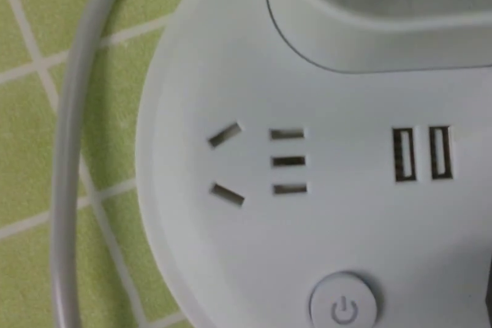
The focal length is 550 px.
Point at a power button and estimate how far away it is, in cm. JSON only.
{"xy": [342, 306], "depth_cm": 12.5}
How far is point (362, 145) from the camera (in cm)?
12.7
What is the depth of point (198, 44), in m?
0.125
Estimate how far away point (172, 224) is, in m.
0.126
